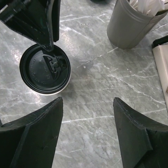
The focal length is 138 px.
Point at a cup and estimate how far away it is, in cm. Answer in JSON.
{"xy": [45, 69], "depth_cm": 26.0}
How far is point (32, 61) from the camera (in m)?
0.254
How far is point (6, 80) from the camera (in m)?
0.362
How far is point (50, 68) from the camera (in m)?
0.261
